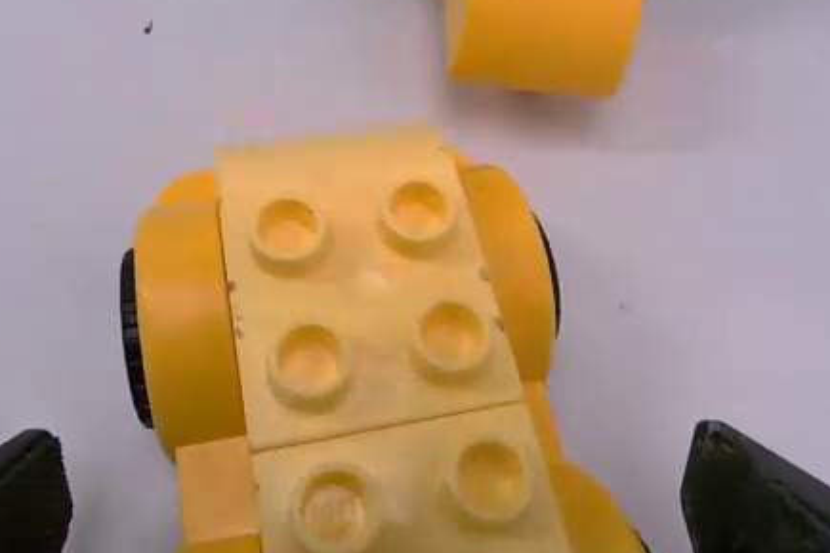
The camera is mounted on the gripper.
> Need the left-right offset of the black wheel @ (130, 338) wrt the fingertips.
Roughly 3.2 cm to the left for the black wheel @ (130, 338).
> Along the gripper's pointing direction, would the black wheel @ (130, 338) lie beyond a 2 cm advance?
no
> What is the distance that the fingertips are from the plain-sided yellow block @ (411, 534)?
Around 1.8 cm to the plain-sided yellow block @ (411, 534).
